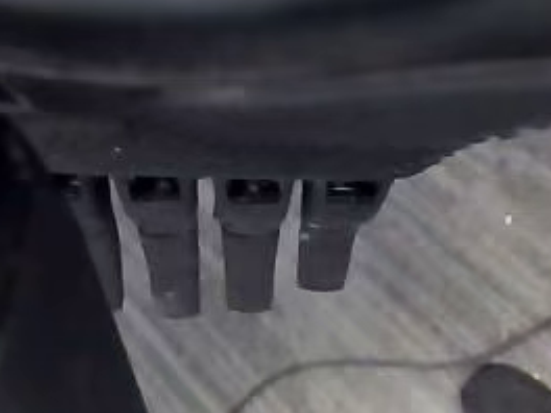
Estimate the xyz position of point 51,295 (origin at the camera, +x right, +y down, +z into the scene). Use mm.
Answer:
(-24, 10, 66)

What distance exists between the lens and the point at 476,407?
584 millimetres

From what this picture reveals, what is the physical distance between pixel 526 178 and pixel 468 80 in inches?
24.79

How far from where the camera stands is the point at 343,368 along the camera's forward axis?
0.632 meters

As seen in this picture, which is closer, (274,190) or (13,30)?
(13,30)

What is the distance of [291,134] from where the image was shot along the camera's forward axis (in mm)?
75

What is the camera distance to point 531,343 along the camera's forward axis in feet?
1.992

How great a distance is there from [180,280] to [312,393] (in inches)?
20.03

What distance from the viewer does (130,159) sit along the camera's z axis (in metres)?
0.082

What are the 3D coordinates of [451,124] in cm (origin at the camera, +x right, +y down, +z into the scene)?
(2.0, -0.9, 7.3)

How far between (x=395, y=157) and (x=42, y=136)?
0.148ft

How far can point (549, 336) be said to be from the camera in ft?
1.995

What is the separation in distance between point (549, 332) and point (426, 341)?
114 mm

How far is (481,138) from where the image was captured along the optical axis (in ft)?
0.263

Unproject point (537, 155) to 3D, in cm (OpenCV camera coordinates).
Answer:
(26.4, -5.1, 65.5)

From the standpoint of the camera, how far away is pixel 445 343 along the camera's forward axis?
2.036 ft

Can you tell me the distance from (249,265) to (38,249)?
95 millimetres

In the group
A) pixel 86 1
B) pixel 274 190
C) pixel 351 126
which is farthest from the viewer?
pixel 274 190

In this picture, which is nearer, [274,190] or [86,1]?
[86,1]

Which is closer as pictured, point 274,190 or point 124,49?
point 124,49

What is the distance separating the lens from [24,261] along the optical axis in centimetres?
6.2

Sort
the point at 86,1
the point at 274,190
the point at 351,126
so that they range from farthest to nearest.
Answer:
the point at 274,190 > the point at 351,126 > the point at 86,1
